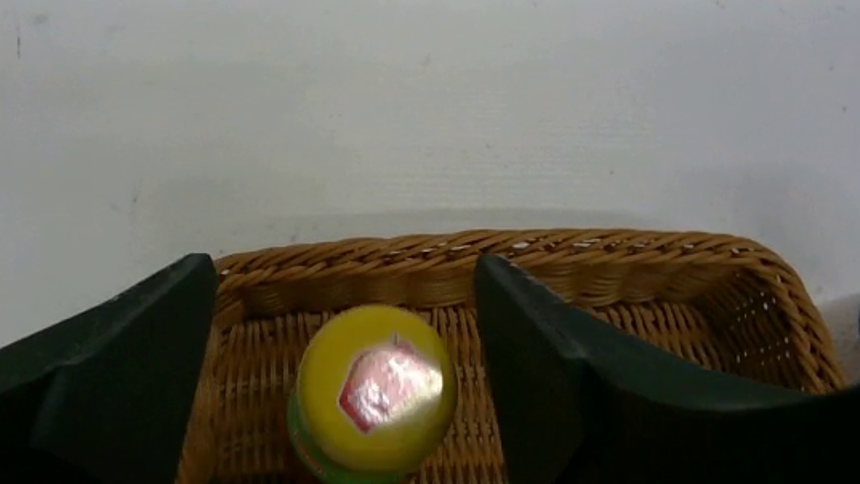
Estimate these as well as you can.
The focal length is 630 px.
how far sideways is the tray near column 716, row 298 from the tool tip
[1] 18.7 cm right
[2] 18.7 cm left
1

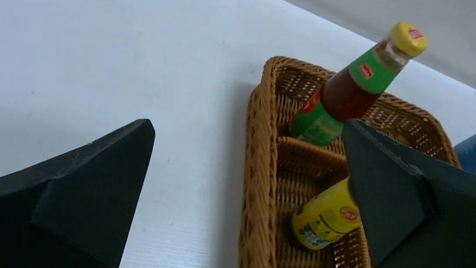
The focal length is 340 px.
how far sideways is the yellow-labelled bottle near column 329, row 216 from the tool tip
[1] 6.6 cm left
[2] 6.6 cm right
2

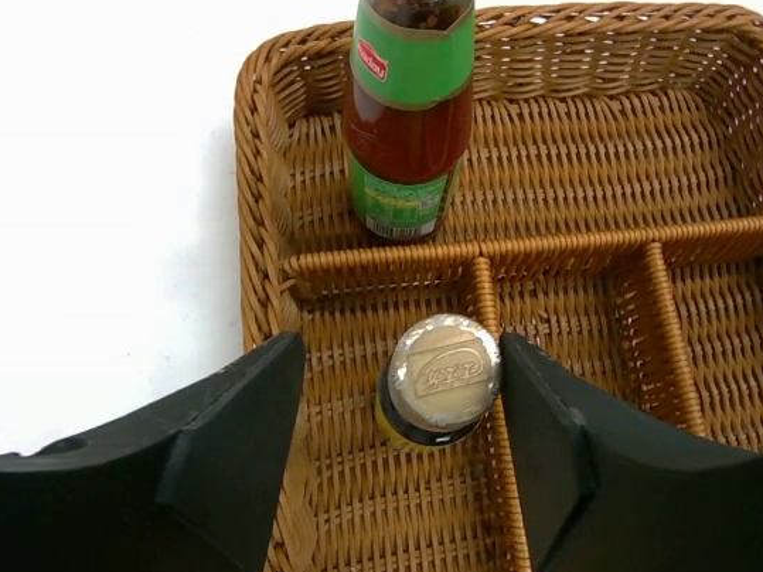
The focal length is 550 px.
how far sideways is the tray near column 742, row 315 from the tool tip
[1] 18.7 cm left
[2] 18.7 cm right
2

